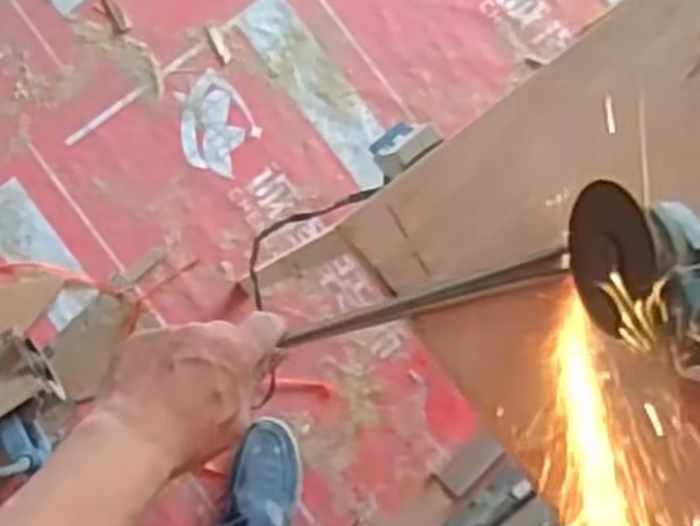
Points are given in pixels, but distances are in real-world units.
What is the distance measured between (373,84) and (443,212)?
898 mm

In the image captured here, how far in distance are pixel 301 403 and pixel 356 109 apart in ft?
1.497

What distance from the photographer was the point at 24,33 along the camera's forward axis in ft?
4.531

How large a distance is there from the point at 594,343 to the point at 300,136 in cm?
89.2

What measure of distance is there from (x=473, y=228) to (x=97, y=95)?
0.909m

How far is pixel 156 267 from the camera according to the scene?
1413 mm

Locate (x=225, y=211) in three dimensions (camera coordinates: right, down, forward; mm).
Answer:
(-191, -79, 1450)

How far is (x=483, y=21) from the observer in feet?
5.148

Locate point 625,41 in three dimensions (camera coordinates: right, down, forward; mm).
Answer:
(182, -150, 708)

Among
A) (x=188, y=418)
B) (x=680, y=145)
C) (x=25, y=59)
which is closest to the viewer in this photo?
(x=188, y=418)

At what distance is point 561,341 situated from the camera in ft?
2.175

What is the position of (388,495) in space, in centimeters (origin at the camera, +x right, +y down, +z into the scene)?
(5.3, 35.4, 149.2)

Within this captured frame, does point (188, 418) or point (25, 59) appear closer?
point (188, 418)

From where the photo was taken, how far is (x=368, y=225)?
0.637m

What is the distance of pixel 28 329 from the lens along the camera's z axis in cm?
135.3

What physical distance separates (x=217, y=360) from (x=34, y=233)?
924mm

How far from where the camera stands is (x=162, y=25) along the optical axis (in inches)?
56.38

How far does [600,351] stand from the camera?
2.162 feet

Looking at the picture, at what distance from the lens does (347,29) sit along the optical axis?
1.510m

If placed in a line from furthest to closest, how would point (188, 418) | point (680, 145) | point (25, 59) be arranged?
point (25, 59), point (680, 145), point (188, 418)

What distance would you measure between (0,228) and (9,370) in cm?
24.3
